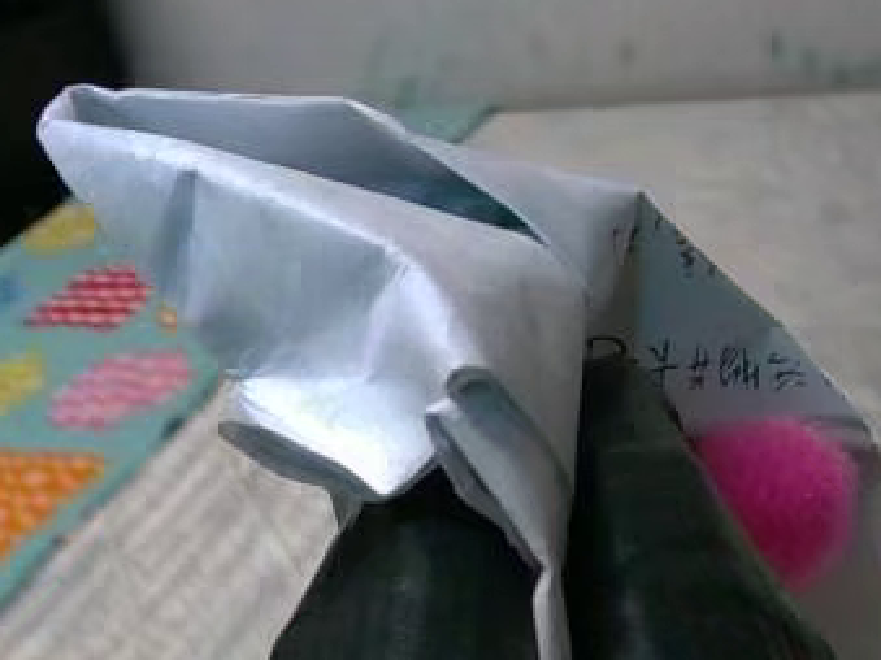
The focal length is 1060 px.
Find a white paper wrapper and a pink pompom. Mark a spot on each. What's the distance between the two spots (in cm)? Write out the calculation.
White paper wrapper: at (401, 292), depth: about 7.1 cm
Pink pompom: at (786, 479), depth: about 10.7 cm
Difference across the image: about 4.2 cm
Depth difference = 10.7 - 7.1 = 3.6 cm
Straight-line distance = sqrt(difference across the image^2 + depth difference^2) = sqrt(4.2^2 + 3.6^2) = 5.5 cm
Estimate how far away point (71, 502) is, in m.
0.755
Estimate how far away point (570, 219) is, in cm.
9.3
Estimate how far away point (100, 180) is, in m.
0.089
